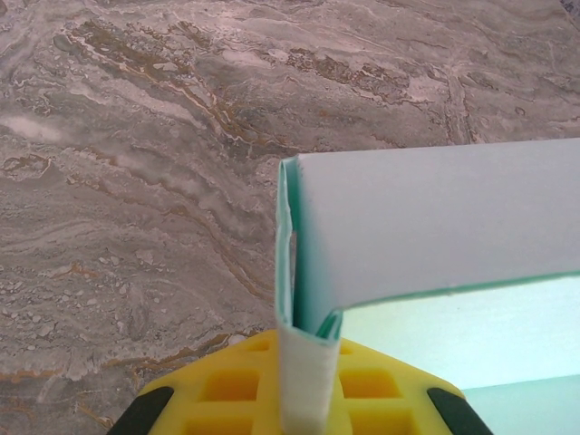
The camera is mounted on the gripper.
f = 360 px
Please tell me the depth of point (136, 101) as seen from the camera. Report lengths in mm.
238

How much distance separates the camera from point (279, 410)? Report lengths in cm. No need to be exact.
6

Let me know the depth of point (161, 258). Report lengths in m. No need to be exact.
0.20

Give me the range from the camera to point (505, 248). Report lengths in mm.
80

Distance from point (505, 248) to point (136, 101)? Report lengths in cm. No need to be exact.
24

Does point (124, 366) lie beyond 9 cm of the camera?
yes

